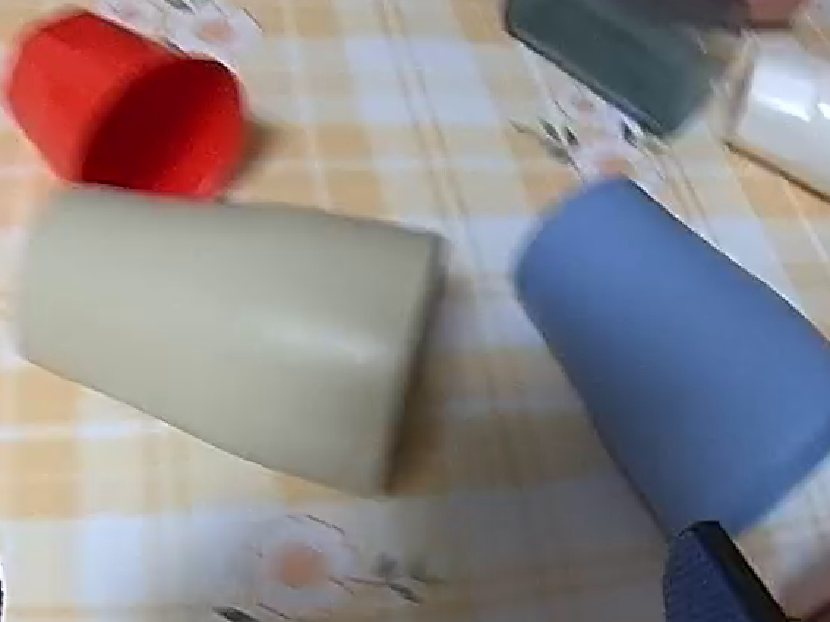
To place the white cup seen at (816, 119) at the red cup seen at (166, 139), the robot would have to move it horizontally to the left in the image.
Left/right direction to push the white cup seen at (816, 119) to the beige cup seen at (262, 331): left.
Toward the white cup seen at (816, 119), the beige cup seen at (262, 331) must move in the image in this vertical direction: up.
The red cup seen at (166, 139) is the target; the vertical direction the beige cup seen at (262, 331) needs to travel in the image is up.
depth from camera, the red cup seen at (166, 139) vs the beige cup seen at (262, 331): farther
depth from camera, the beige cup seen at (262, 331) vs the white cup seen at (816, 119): closer
